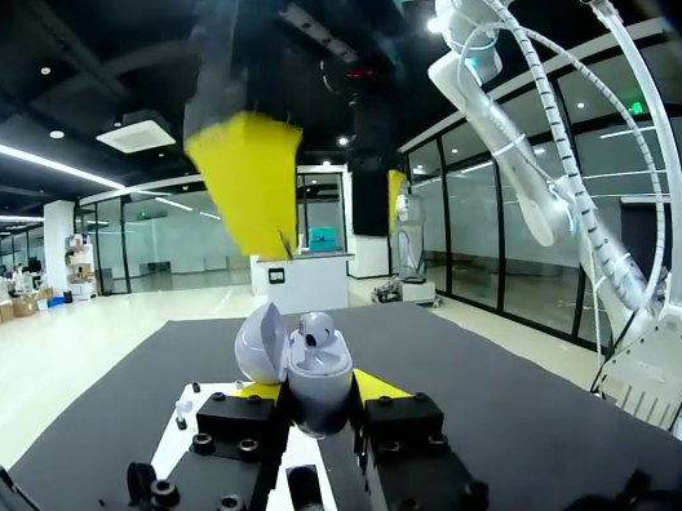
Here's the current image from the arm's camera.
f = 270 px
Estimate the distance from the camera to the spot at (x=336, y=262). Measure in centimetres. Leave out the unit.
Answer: 251
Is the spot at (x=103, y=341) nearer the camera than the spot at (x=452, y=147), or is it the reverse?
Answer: spot at (x=103, y=341)
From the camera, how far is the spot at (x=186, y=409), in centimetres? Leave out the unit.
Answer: 21
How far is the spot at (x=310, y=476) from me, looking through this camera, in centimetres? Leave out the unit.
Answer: 13
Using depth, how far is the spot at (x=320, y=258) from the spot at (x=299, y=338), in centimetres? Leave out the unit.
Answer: 237
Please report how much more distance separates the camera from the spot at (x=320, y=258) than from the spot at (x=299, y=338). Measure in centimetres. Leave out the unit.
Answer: 236
